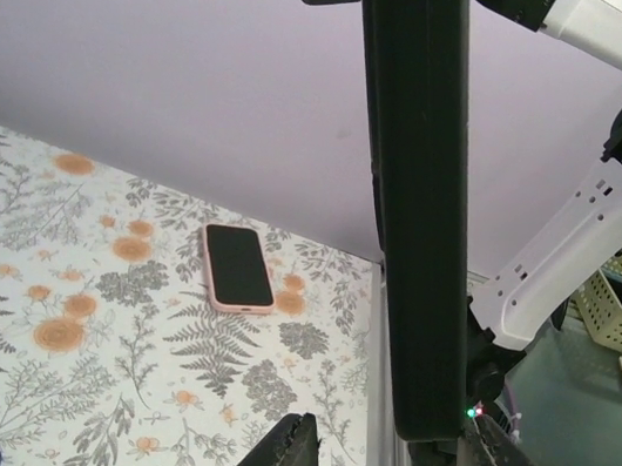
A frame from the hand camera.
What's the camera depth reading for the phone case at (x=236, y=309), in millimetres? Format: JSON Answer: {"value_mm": 584}
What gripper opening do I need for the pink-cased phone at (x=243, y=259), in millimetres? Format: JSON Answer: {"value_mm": 78}
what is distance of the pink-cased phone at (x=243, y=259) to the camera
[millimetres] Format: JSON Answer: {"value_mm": 646}
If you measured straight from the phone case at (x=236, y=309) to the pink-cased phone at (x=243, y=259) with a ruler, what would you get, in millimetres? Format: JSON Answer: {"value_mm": 84}
